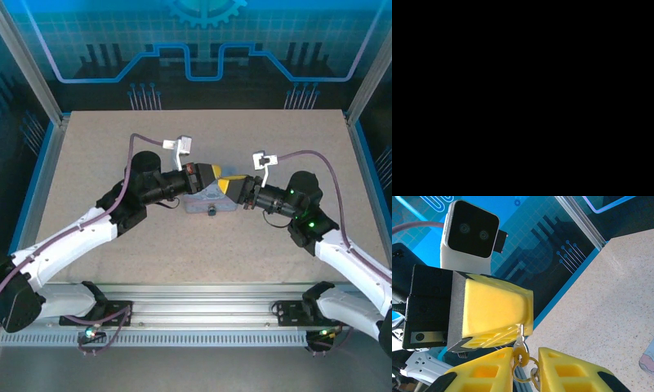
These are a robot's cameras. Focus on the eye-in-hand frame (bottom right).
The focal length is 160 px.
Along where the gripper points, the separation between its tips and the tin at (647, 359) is 11.4 cm.
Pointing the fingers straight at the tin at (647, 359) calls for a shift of 19.6 cm to the right and 13.1 cm down.
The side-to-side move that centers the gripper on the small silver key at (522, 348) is 0.2 cm to the left.
